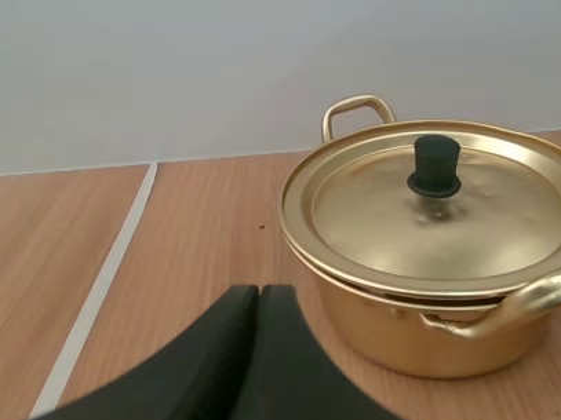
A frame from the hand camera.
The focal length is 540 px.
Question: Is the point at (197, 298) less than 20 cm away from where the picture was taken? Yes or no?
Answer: no

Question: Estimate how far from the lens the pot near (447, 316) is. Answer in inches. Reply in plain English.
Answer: The distance between the lens and the pot near (447, 316) is 8.7 in.

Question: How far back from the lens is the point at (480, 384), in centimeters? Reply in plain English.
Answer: In this image, the depth of the point at (480, 384) is roughly 26.5 cm.

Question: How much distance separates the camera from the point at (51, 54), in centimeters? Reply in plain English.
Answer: From the viewpoint of this photo, the point at (51, 54) is 45.4 cm away.

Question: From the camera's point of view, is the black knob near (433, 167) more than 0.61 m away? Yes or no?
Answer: no

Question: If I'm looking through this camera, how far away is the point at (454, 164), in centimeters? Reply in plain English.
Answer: Relative to the camera, the point at (454, 164) sits at a depth of 26.6 cm.

